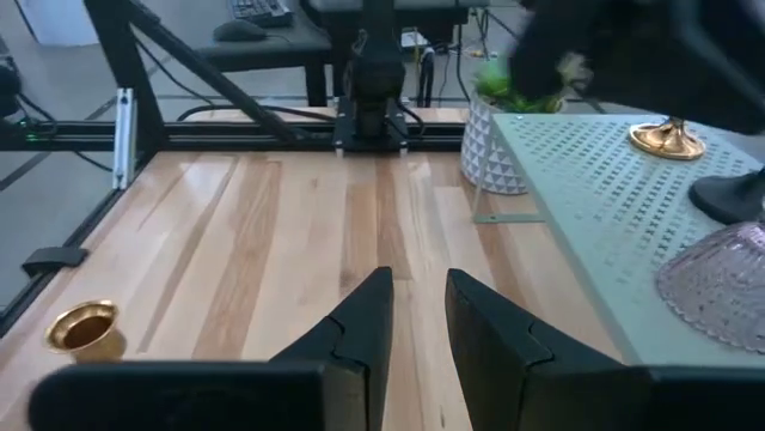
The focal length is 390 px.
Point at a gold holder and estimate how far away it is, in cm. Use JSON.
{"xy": [662, 139], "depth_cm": 37.2}
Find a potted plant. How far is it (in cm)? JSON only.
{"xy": [495, 99], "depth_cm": 51.6}
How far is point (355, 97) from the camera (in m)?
0.610
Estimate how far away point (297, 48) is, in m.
0.912
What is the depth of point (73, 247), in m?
0.456
